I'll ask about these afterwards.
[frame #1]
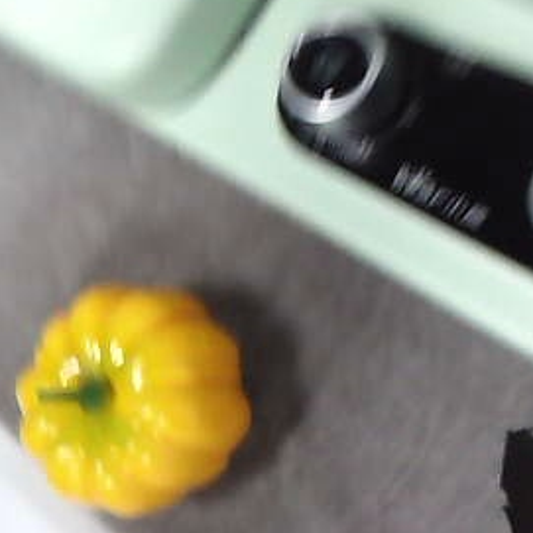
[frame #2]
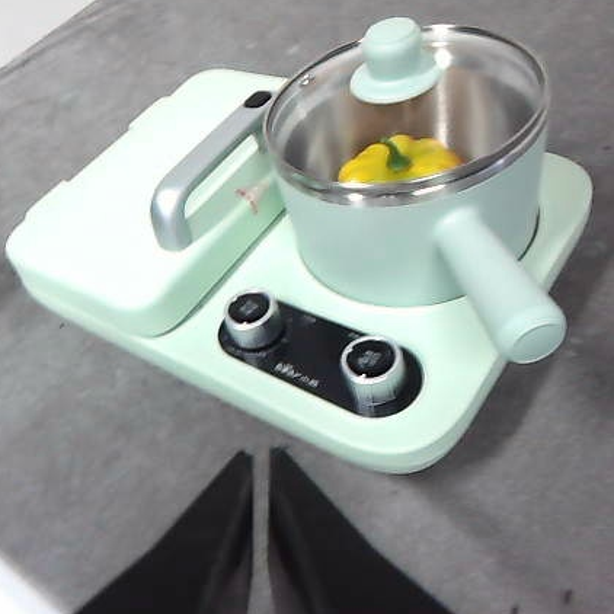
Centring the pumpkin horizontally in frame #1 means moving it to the right.
